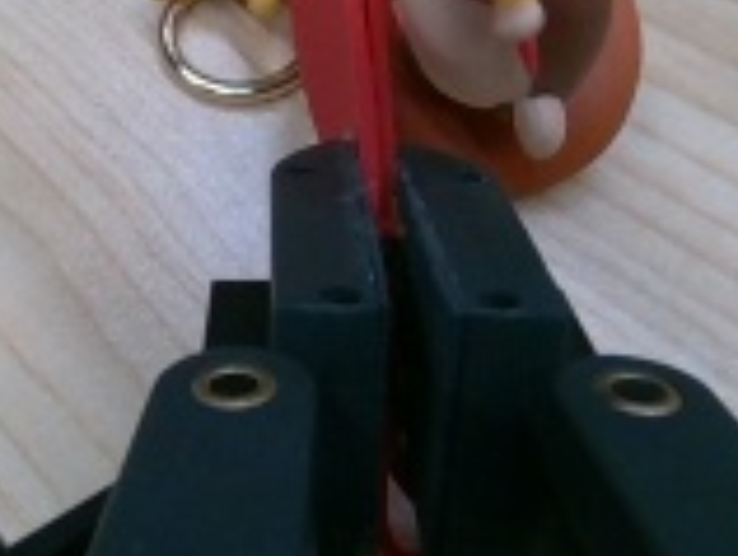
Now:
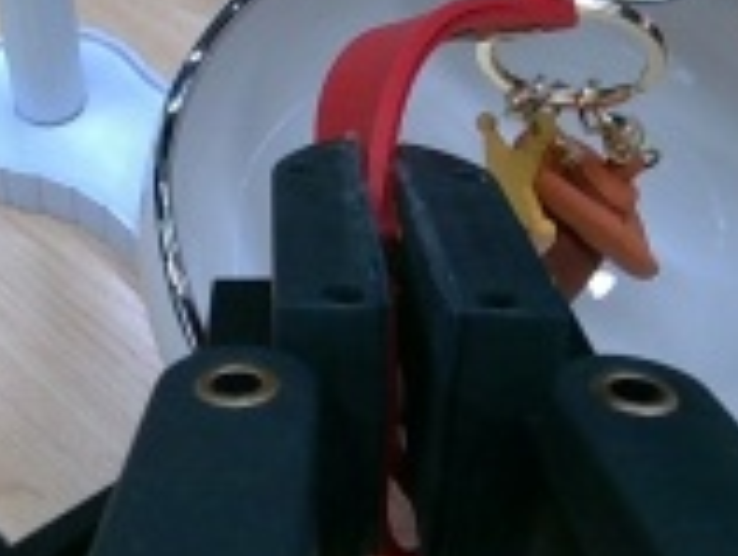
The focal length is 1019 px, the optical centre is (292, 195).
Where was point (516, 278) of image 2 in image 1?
on the gripper
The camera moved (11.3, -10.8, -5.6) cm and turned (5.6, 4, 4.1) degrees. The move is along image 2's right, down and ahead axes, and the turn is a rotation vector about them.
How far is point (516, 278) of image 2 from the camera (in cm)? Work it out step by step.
Match in image 1: it moves with the camera, so can't triangulate
Estimated depth ≈ 8.3 cm
